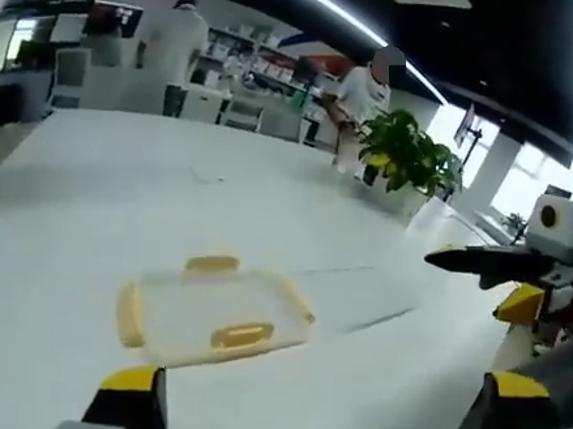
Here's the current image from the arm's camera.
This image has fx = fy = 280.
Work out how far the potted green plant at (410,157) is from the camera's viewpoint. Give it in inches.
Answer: 31.0 inches, roughly.
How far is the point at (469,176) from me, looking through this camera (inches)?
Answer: 196.5 inches from the camera.
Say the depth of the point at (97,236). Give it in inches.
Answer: Somewhere near 11.4 inches.
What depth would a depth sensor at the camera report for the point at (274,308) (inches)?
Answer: The depth is 11.8 inches.
